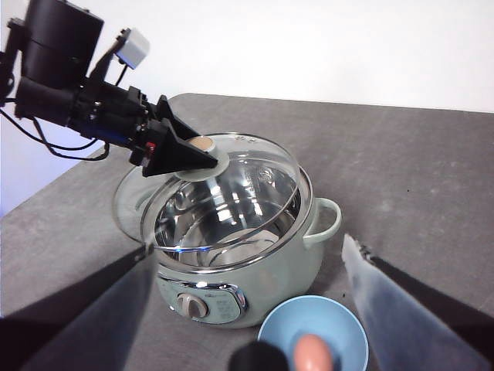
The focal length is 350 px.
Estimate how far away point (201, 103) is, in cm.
104.6
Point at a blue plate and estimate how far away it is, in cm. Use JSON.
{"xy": [319, 316], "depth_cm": 42.5}
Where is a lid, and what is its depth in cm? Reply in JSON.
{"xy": [203, 210], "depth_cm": 53.1}
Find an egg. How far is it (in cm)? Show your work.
Location: (311, 352)
Edge pixels: (293, 352), (330, 352)
Apparent size = 330 - 293 = 37 px
Actual size: about 4.1 cm
Distance = focal length * actual size / apparent size = 350 * 4.1 / 37 = 38.8 cm
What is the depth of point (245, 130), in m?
0.87
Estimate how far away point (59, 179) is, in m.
0.87
